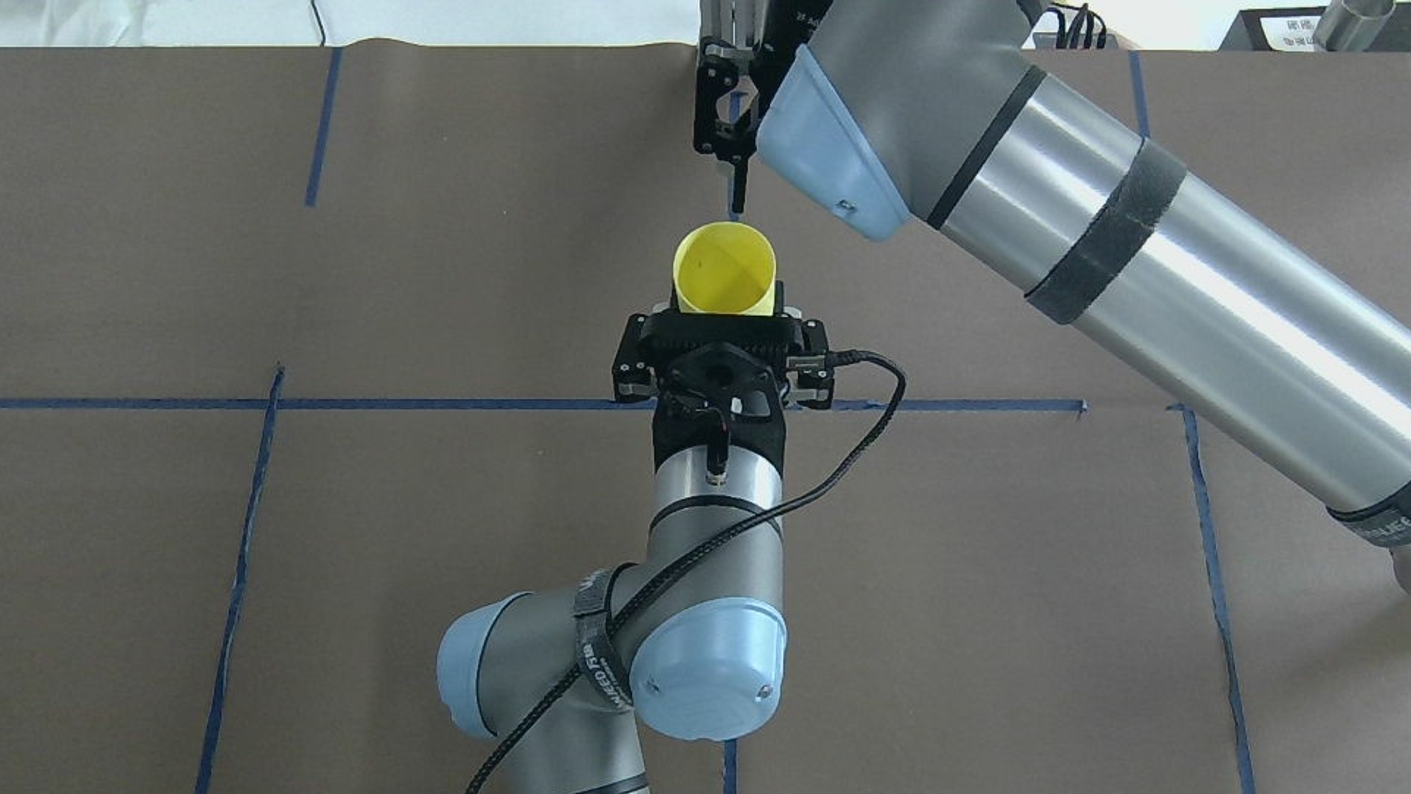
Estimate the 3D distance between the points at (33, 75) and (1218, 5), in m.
1.287
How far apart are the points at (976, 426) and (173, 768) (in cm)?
70.2
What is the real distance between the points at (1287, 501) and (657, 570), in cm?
60.5
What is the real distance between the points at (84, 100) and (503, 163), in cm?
43.0
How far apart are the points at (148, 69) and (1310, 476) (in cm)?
111.8
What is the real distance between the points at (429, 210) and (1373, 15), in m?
0.990
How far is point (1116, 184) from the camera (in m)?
0.400
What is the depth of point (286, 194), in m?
0.975
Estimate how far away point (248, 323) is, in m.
0.928
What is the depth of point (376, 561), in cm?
84.8
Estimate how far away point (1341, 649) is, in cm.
82.3
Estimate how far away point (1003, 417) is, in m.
0.896
